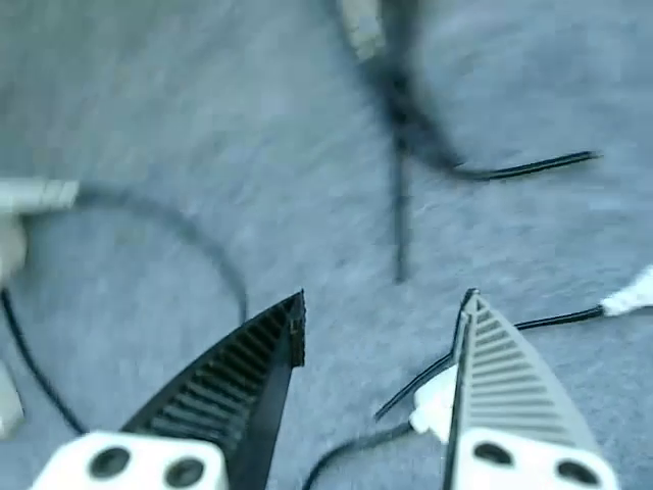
<question>Which of the spot at <298, 450> and the spot at <277, 313> is at the greater distance from the camera?</question>
<answer>the spot at <298, 450></answer>
<question>Which of the spot at <471, 185> and the spot at <72, 451> is at the front, depth-wise?</question>
<answer>the spot at <72, 451></answer>
<question>Estimate the distance that separates the spot at <411, 92> and the spot at <72, 451>.</question>
<answer>approximately 187 millimetres</answer>
<question>Would you say the spot at <408, 466> or the spot at <411, 92> is farther from the camera?</question>
<answer>the spot at <408, 466></answer>
<question>What's the distance from my viewpoint to the spot at <446, 395>?</question>
<answer>approximately 230 millimetres</answer>
